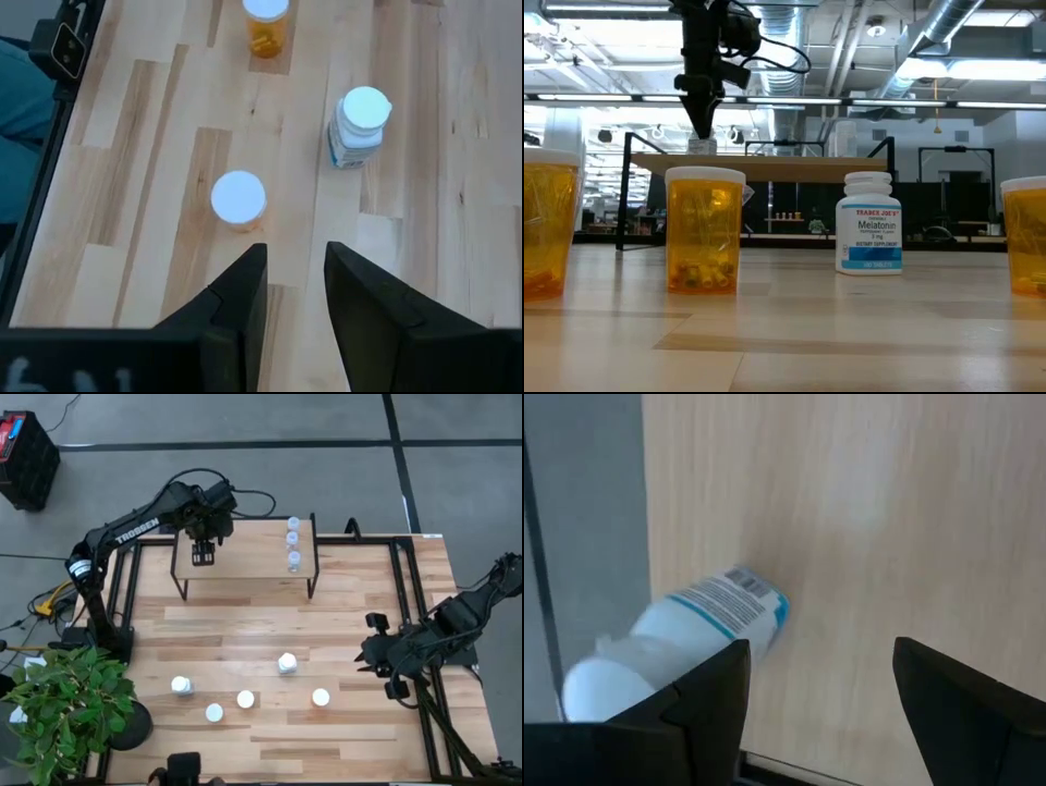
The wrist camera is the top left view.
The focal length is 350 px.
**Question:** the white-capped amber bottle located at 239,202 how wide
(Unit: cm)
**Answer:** 4.7 centimetres

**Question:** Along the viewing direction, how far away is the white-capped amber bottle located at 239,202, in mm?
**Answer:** 291 millimetres

